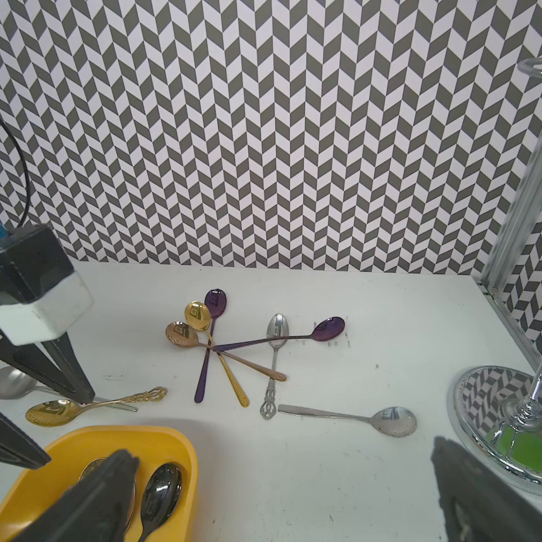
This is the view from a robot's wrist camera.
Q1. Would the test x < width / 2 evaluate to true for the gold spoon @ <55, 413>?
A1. yes

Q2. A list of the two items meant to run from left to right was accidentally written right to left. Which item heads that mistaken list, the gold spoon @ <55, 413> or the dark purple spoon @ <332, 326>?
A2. the dark purple spoon

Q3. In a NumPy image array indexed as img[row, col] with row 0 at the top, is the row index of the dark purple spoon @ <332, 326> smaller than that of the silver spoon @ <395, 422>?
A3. yes

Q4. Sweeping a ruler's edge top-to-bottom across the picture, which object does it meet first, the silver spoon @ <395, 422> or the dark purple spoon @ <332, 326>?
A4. the dark purple spoon

